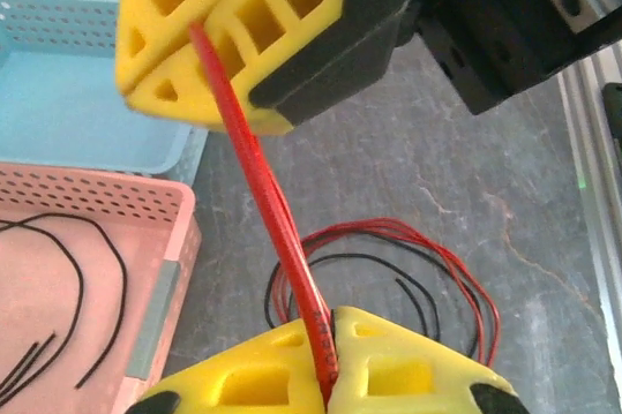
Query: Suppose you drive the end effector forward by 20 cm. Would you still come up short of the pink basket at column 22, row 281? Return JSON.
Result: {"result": true}
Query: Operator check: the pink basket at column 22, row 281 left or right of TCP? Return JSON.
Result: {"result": "left"}
